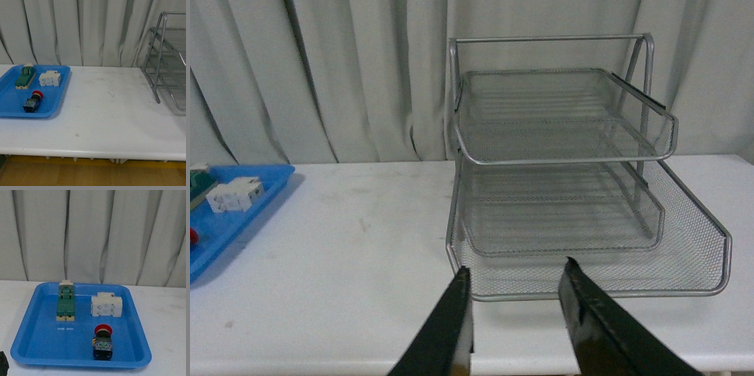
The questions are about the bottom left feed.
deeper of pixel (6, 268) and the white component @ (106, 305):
pixel (6, 268)
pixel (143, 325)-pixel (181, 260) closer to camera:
pixel (143, 325)
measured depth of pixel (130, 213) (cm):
65.0
